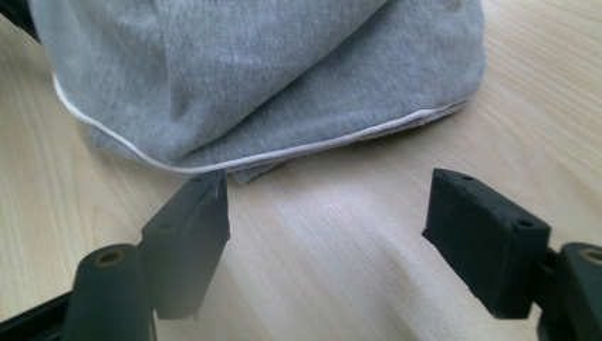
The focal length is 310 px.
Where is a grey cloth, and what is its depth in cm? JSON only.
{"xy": [209, 85], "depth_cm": 12.5}
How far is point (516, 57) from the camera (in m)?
0.182
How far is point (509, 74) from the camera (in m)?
0.177
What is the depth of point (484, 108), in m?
0.166
